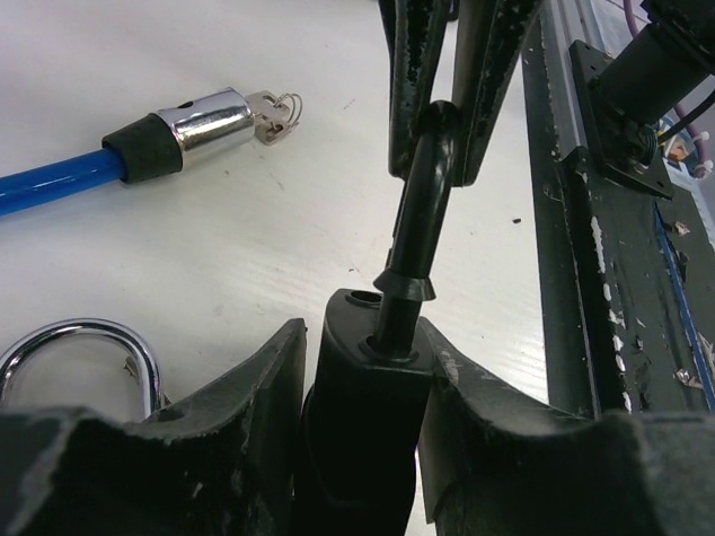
Q: Is the point at column 621, row 217 in front of the point at column 174, row 390, as seen from the camera? Yes or no?
A: no
Q: i need the depth for the point @ column 363, row 415
(in millimeters) Reply in plain English.
A: The distance from the camera to the point @ column 363, row 415 is 89mm.
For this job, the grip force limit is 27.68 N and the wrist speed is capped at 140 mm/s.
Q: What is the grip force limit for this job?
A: 27.68 N
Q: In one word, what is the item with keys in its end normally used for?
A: Locking
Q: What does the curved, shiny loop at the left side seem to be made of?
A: Shiny metal
Q: Please compute the straight-line distance between the point at column 85, row 384 and the point @ column 363, row 415. (in millimeters) Reply in plain English.
A: The distance of the point at column 85, row 384 from the point @ column 363, row 415 is about 100mm.
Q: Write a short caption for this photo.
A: A black gripper holds a dark object above a white table with locks lying on it.
Q: In this picture, how far from the camera is the point at column 405, row 290 (millimeters)? Reply in plain English.
A: From the viewpoint of this photo, the point at column 405, row 290 is 87mm away.
